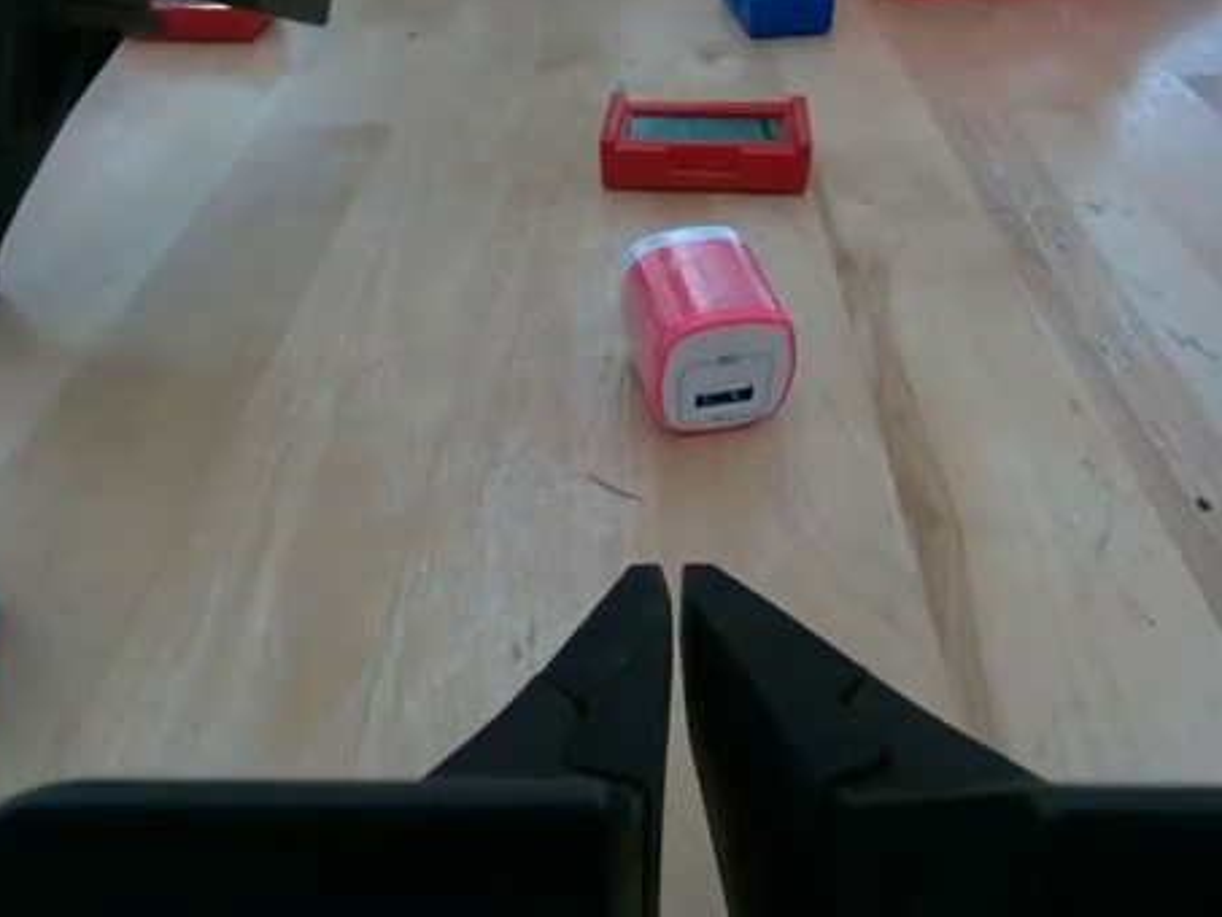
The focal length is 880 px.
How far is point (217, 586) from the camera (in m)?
0.160
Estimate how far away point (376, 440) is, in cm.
18.8
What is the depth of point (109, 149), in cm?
30.4
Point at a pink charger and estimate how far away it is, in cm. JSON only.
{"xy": [705, 330], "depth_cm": 16.7}
